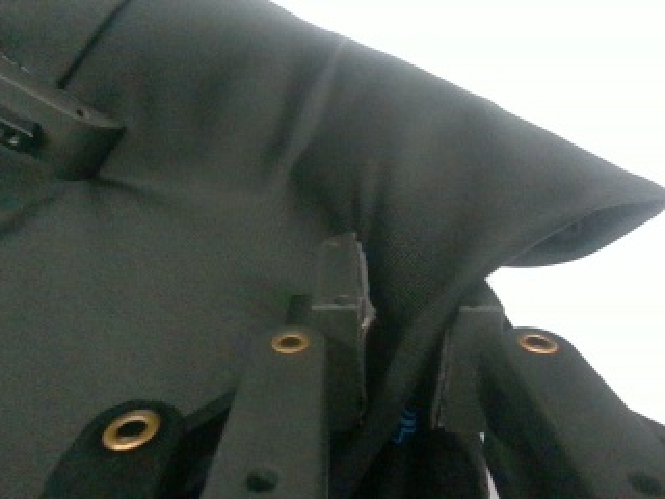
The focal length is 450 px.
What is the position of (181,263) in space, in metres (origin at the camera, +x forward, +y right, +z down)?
(0.137, -0.046, 0.004)

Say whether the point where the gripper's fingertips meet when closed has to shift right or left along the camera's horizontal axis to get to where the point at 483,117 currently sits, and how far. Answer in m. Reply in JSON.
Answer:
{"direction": "right", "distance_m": 0.026}

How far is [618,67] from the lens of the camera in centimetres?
19.9

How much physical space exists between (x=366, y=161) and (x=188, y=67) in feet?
0.273

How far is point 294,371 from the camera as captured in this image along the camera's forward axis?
0.064 m

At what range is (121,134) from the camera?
16.5cm

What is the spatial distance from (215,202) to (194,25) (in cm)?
6.7

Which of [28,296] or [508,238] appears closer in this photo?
[508,238]

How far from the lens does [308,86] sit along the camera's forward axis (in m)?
0.147

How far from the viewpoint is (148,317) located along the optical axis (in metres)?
0.129

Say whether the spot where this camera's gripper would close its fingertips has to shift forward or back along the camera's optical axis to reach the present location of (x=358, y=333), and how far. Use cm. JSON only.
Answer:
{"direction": "back", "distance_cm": 3.6}

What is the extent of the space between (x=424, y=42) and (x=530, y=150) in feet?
0.426

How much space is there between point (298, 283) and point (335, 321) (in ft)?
0.172

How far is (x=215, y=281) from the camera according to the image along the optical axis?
132mm

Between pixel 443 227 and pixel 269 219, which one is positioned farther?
pixel 269 219

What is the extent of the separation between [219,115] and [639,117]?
0.171 meters

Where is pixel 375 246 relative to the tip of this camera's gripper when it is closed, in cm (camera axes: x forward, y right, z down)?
(-0.5, -0.1, -0.9)

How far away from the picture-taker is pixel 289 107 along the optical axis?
148mm

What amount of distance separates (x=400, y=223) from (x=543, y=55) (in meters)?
0.152

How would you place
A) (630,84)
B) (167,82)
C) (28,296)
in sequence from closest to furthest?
(28,296)
(167,82)
(630,84)

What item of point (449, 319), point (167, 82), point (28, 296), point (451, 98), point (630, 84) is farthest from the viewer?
point (630, 84)

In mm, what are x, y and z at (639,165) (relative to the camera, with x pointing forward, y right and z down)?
(175, 121, -33)

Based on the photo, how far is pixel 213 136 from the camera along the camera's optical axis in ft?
0.513

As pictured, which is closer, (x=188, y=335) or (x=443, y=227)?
(x=443, y=227)

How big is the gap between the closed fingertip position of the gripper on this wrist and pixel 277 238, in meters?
0.037

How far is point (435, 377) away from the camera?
0.084 meters

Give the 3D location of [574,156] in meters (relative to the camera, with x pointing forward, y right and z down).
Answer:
(0.099, 0.054, -0.021)
